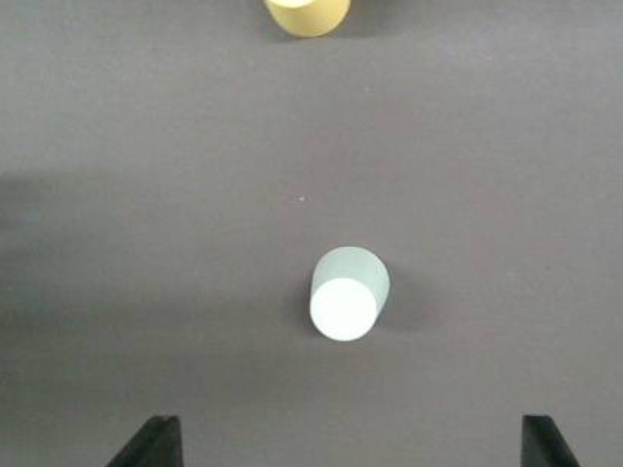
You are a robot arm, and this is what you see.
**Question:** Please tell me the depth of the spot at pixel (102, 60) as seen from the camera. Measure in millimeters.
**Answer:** 571 mm

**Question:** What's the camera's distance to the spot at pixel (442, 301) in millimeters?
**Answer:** 568 mm

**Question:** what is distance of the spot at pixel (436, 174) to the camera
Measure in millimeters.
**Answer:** 545 mm

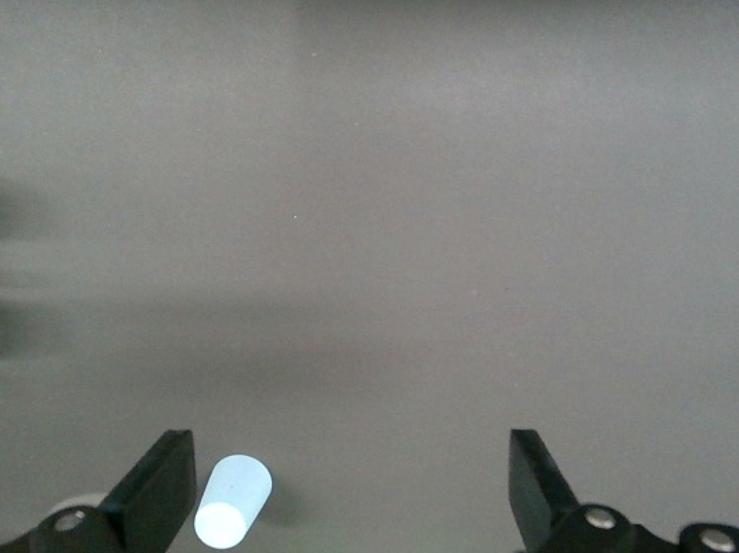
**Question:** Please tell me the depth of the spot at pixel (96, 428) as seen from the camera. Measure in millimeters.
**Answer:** 666 mm

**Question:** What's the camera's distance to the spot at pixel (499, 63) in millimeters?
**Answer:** 547 mm

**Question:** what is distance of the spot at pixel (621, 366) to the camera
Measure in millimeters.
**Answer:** 620 mm

